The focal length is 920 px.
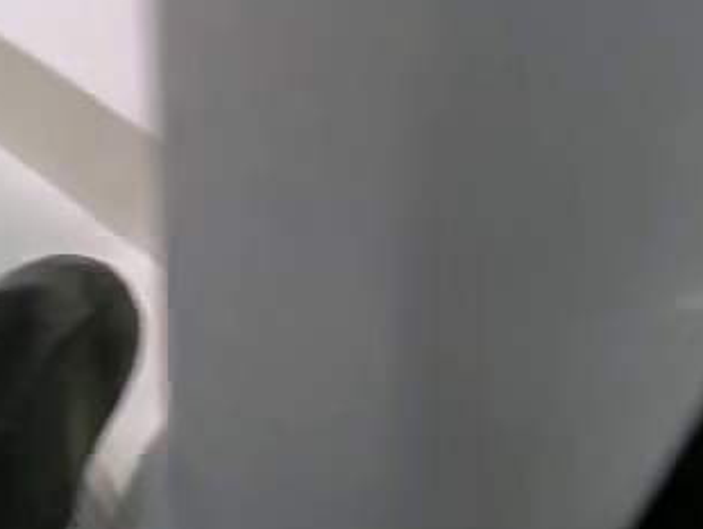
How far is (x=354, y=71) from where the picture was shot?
53 millimetres

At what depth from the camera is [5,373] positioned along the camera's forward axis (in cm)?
6.6

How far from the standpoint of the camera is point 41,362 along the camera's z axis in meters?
0.068

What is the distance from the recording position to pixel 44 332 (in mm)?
71

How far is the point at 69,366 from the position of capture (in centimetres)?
7.1

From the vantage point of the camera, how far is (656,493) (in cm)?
6.4

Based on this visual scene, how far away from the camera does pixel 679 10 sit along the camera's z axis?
0.053m

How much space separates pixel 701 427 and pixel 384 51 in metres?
0.032

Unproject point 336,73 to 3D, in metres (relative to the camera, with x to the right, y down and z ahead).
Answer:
(-0.001, -0.011, 0.053)

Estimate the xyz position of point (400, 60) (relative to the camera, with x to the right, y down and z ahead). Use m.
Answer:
(0.003, -0.012, 0.052)

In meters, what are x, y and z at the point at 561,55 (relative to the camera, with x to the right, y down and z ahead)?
(0.011, -0.012, 0.052)

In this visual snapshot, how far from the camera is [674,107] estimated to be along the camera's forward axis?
0.056 metres

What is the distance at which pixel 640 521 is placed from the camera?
64 mm
